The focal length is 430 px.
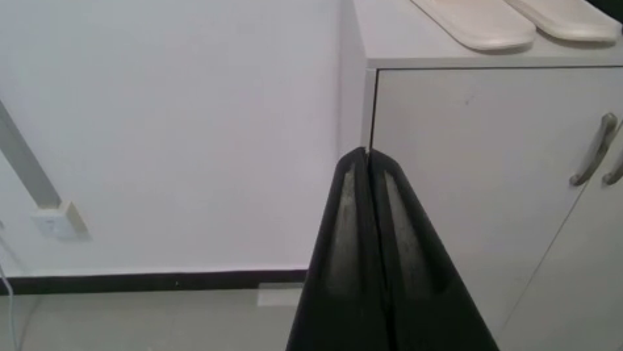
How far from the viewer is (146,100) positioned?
619 millimetres

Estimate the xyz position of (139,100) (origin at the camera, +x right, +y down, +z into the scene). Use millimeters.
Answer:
(-243, -106, 619)

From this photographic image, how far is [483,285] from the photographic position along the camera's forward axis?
520 millimetres

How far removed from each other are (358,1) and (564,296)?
45.6 centimetres

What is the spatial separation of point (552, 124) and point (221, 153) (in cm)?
48.0

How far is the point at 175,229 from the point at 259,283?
8.67 inches

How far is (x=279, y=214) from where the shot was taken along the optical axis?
0.781 meters

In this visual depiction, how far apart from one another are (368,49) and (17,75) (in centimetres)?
51.9

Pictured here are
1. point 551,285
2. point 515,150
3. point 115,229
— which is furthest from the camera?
point 115,229

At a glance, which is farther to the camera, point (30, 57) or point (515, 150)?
point (30, 57)

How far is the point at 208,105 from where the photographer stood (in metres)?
0.627

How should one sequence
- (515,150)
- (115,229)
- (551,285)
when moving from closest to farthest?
(515,150) → (551,285) → (115,229)

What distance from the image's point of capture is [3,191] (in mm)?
732

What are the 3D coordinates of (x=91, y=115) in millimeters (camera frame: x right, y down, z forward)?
(-318, -87, 634)

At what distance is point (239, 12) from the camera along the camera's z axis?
0.539 m

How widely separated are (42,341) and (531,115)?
0.950m

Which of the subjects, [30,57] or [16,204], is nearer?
[30,57]

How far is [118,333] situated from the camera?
2.828ft

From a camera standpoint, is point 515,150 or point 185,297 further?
point 185,297

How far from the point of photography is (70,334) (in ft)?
2.826

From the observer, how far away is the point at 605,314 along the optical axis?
58.0 cm

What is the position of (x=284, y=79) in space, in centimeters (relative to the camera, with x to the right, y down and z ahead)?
(-3.8, -13.3, 59.8)

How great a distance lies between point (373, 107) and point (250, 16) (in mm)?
284
